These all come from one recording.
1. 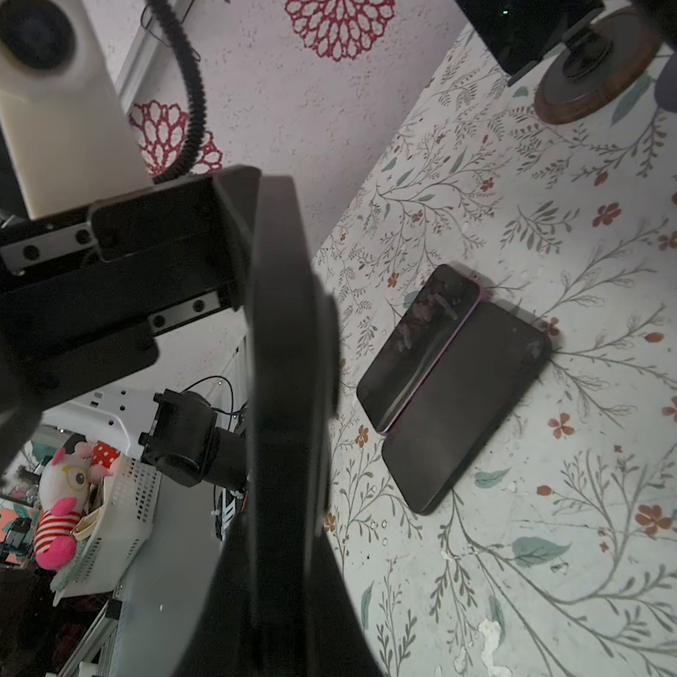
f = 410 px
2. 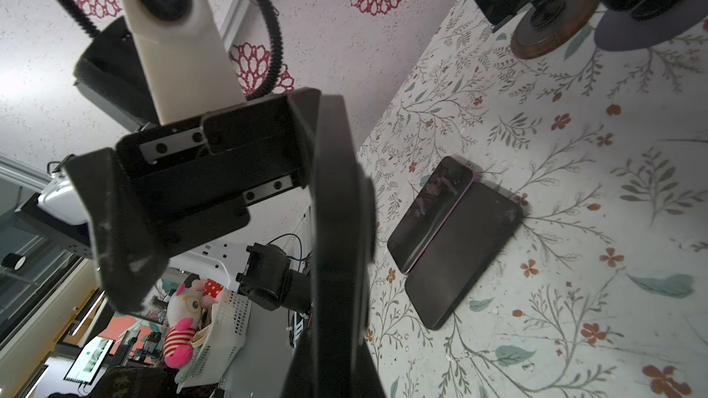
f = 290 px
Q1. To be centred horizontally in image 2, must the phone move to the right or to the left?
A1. Left

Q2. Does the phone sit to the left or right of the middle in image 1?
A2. Right

